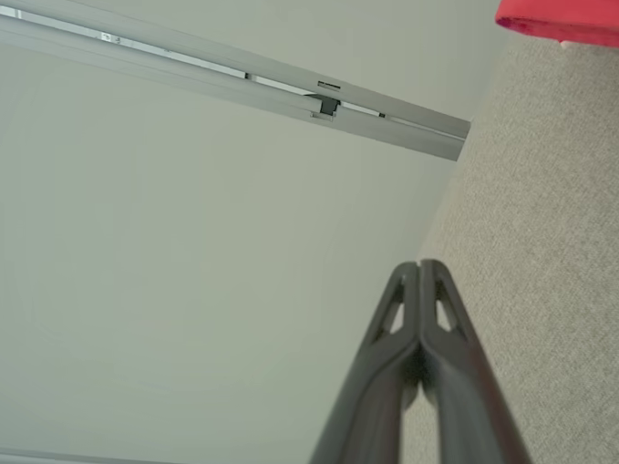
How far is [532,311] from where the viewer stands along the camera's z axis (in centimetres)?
22.1

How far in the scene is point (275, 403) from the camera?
3.326ft

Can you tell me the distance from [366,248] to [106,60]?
44.6 cm

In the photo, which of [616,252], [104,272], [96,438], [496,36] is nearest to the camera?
[616,252]

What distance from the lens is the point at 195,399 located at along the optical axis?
0.996 meters

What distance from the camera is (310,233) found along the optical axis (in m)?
0.757

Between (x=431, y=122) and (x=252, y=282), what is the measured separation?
0.408m

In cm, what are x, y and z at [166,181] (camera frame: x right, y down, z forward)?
(-20.2, -7.2, 70.6)

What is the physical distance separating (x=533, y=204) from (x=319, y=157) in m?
0.458

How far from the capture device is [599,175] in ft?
0.631

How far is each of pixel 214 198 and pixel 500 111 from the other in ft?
1.610

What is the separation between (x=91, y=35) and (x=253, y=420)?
818 millimetres

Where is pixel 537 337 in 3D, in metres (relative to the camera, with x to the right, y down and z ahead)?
(0.116, 0.055, 0.213)

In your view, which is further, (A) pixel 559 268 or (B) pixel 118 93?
(B) pixel 118 93

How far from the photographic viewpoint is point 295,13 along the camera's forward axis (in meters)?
0.564

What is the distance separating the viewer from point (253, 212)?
736 mm

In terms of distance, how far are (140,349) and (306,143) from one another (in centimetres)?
51.8

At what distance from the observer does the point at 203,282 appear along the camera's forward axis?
2.670 ft

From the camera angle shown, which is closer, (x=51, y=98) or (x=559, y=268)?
(x=559, y=268)

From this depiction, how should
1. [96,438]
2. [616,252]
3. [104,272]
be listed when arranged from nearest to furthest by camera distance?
[616,252], [104,272], [96,438]

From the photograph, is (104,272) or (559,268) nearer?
(559,268)

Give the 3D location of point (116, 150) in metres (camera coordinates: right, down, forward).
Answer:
(-0.260, -0.111, 0.681)

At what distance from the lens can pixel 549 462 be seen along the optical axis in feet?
0.621
